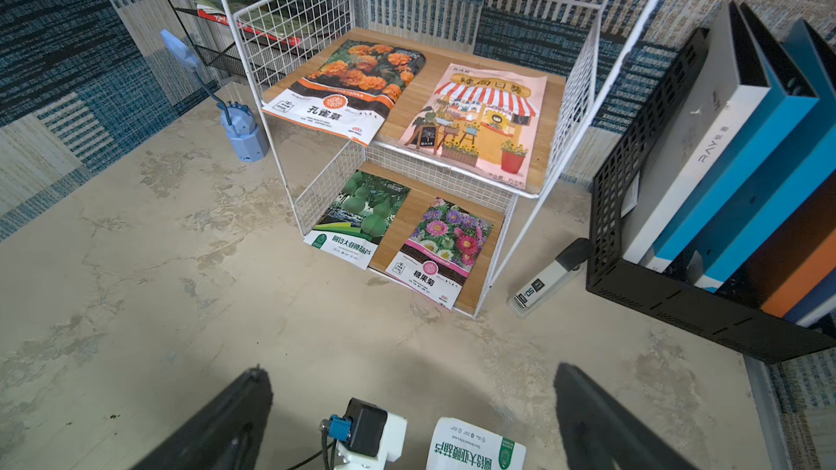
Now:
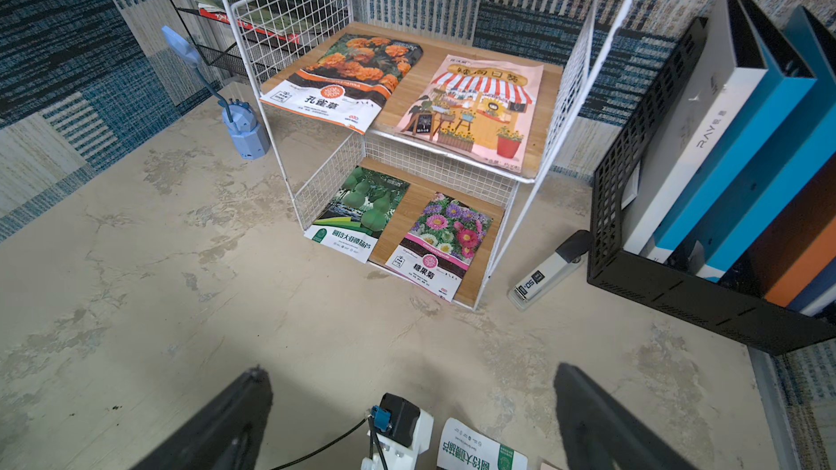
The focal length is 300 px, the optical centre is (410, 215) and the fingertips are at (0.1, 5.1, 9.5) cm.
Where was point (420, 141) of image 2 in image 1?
[424, 154]
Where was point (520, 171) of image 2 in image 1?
[524, 187]
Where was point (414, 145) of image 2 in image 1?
[417, 157]
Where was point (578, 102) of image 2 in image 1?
[586, 121]
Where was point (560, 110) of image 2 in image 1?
[565, 125]
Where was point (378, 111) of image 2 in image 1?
[381, 122]
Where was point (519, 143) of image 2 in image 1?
[523, 158]
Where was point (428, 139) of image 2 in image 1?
[432, 153]
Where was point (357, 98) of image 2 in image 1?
[360, 109]
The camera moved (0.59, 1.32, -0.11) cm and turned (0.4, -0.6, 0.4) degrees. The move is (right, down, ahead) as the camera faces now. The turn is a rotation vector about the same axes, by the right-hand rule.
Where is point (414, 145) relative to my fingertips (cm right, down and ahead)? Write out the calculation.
Match in image 1: (417, 157)
Lens distortion: small
Corrected for the turn = (417, 157) rotated by (-0.4, 0.6, -0.4) degrees = (420, 159)
Parallax in y = 159 - 145 = 14 px
Pixels from centre = 159 - 215 = -56 px
Depth = (focal length · move down - pixels from centre · move ahead) / parallax = (300 · 1.32 - (-56) · (-0.11)) / 14 = (396 - 6.16) / 14 = 389.84 / 14 = 27.8 cm
Right of the camera ≈ 0.3 cm
Down from the camera ≈ -6.1 cm
Offset = (right, down, depth) - fingertips = (0.3, -6.1, 27.8) - (0.1, 5.1, 9.5) = (0.2, -11.2, 18.3) cm
Is that point where the fingertips would close? no
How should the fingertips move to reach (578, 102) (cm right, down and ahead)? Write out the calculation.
Match in image 1: (586, 121)
Lens distortion: small
Corrected for the turn = (586, 121) rotated by (-0.4, 0.6, -0.4) degrees = (589, 121)
Parallax in y = 121 - 102 = 19 px
Pixels from centre = 121 - 215 = -94 px
Depth = (focal length · move down - pixels from centre · move ahead) / parallax = (300 · 1.32 - (-94) · (-0.11)) / 19 = (396 - 10.34) / 19 = 385.66 / 19 = 20.3 cm
Right of the camera ≈ 11.4 cm
Down from the camera ≈ -7.1 cm
Offset = (right, down, depth) - fingertips = (11.4, -7.1, 20.3) - (0.1, 5.1, 9.5) = (11.3, -12.2, 10.8) cm
Is that point where the fingertips would close? no
